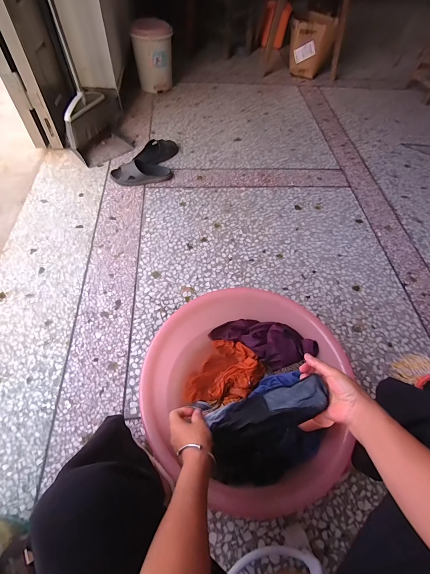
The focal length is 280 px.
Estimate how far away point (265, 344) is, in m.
0.779
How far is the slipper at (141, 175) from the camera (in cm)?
130.6
